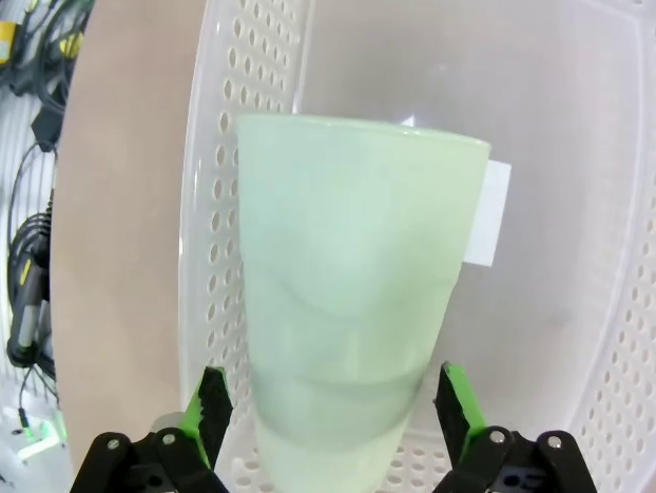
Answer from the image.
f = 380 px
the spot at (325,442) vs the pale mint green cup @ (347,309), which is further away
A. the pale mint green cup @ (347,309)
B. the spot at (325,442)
B.
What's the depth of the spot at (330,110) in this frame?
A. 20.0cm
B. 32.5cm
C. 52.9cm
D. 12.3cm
A.
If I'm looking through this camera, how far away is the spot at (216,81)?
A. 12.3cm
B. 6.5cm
A.
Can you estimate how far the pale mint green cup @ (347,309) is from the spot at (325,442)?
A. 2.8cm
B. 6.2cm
B.
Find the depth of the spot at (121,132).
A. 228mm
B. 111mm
A.
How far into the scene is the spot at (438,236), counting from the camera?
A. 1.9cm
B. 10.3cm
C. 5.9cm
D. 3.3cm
B.
